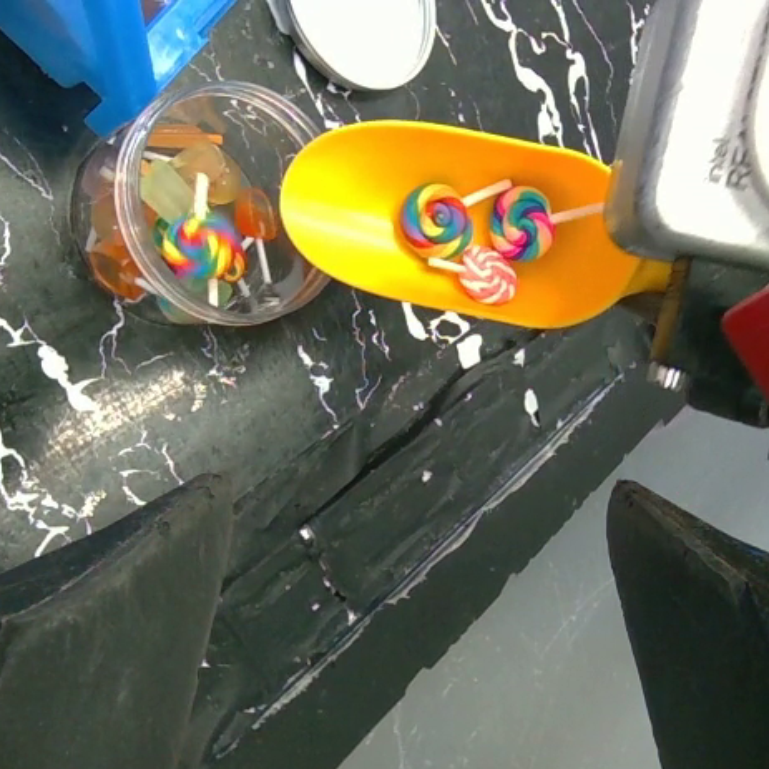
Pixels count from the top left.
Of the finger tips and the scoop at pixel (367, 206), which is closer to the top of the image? the scoop at pixel (367, 206)
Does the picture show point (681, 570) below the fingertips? yes
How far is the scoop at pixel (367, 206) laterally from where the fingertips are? 1.9 centimeters to the left
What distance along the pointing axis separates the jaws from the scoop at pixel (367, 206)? 13.3 centimeters
